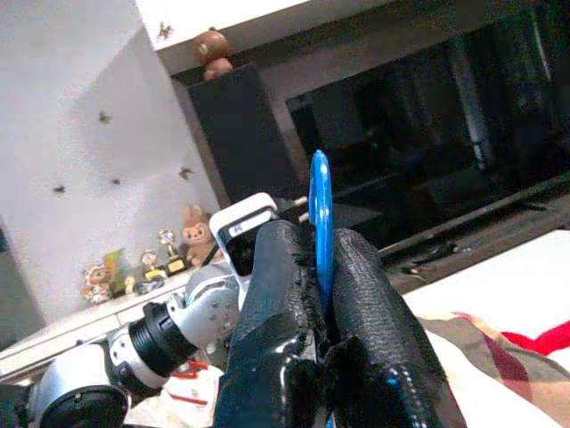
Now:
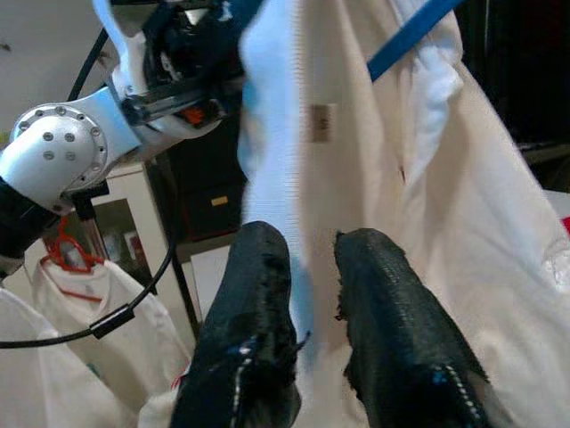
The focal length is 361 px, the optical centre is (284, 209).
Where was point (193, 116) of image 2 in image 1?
hidden
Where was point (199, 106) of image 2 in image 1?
hidden
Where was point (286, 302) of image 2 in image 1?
on the gripper
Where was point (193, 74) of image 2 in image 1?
hidden
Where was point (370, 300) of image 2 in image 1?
on the gripper
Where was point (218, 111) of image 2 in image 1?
hidden
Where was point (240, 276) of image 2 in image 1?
on the gripper
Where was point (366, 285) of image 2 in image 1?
on the gripper
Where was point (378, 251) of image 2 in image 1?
on the gripper
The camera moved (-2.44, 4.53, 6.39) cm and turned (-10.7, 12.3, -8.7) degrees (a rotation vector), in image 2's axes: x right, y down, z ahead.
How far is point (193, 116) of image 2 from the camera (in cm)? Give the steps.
Same point in image 1: hidden, so can't triangulate
Depth by eye ≈ 19.9 cm
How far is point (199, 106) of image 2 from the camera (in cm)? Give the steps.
Same point in image 1: hidden, so can't triangulate
Depth by eye ≈ 18.9 cm
